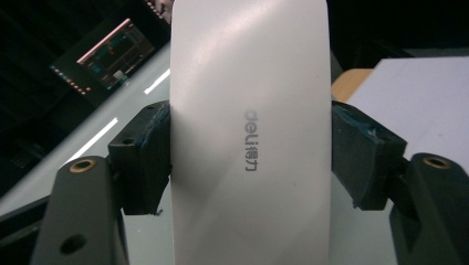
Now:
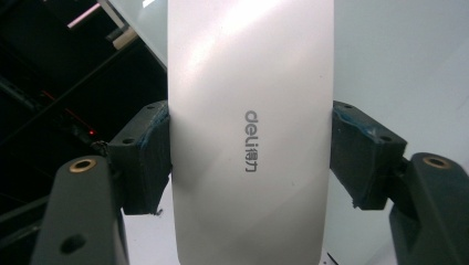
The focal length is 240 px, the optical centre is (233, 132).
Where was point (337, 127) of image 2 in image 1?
on the gripper
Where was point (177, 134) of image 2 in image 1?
moved
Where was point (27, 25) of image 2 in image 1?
[72, 111]
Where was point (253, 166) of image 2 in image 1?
moved
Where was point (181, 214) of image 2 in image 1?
moved
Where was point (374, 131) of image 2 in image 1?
on the gripper
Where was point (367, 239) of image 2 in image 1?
out of view
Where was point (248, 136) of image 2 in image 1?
moved
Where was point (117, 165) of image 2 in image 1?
on the gripper
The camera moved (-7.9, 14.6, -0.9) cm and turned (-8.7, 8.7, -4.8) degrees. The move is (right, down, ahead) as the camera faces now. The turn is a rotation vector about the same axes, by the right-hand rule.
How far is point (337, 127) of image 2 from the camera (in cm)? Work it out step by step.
Match in image 1: it moves with the camera, so can't triangulate
Depth by eye: about 9.6 cm
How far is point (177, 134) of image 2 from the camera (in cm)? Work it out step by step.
Match in image 1: it moved, so can't triangulate
Depth by eye: about 10.3 cm
